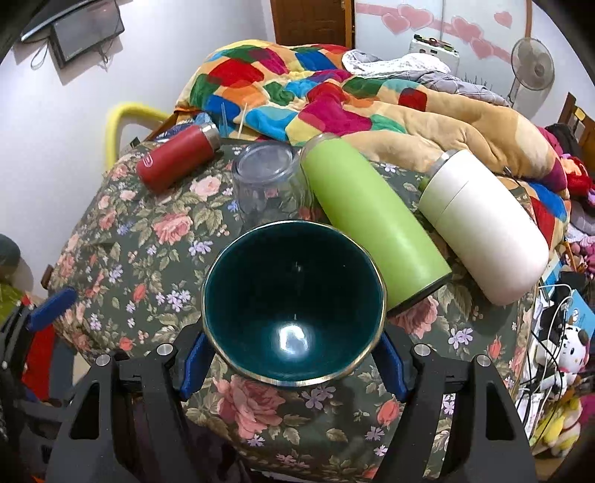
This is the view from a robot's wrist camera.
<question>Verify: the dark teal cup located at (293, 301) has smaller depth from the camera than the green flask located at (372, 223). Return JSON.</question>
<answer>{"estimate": true}</answer>
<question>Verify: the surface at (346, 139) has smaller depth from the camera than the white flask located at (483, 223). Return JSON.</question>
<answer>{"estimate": false}</answer>
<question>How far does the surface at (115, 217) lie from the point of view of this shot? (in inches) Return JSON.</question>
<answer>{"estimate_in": 13.0}</answer>
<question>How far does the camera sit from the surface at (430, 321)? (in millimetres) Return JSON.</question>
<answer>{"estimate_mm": 167}</answer>
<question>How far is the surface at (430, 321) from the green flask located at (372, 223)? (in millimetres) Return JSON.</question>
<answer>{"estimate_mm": 105}</answer>
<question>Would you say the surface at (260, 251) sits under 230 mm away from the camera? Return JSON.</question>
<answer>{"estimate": true}</answer>
